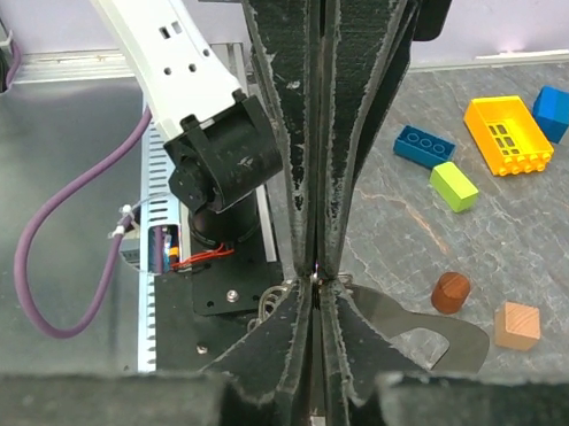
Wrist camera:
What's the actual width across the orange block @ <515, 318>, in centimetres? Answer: Looks like 3.7 centimetres.
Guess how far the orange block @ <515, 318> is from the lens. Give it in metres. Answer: Roughly 0.428 metres from the viewpoint.
